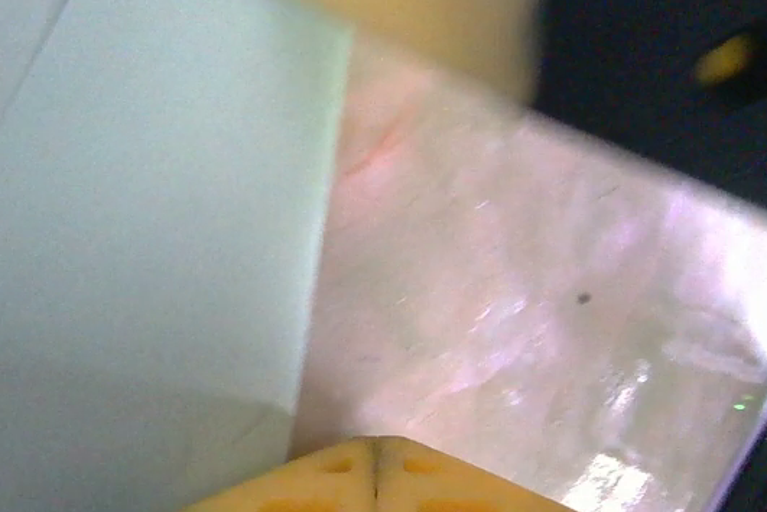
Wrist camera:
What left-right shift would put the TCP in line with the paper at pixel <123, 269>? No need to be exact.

3 centimetres left

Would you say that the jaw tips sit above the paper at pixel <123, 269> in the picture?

no

